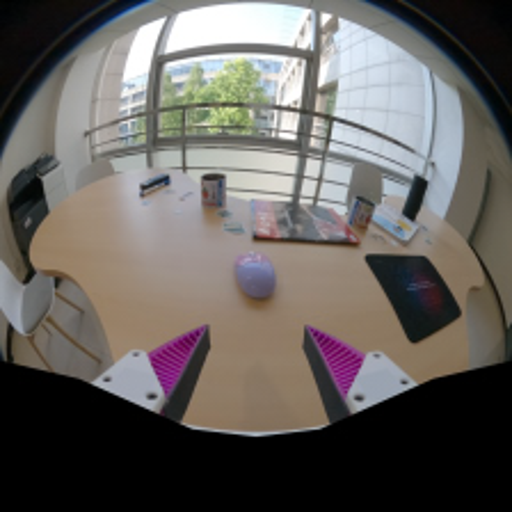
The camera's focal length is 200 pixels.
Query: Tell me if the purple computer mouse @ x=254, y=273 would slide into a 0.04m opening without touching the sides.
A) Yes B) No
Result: B
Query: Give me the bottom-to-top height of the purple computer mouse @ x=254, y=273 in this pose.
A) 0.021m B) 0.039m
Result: B
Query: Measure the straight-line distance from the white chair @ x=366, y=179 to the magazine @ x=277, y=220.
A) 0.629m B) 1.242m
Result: B
